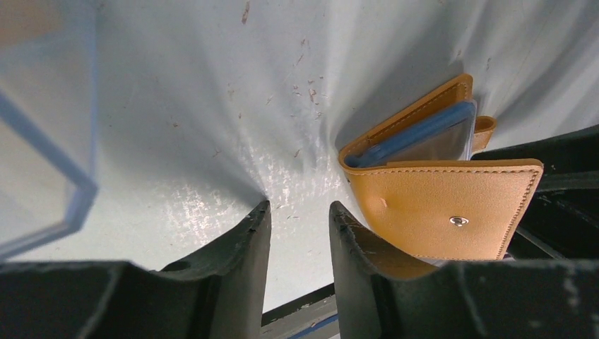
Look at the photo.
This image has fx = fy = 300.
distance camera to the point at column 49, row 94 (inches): 3.2
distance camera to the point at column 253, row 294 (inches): 3.9
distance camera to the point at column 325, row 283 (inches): 9.9
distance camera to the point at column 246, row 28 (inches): 3.6
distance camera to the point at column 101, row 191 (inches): 4.2
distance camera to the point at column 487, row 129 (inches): 7.1
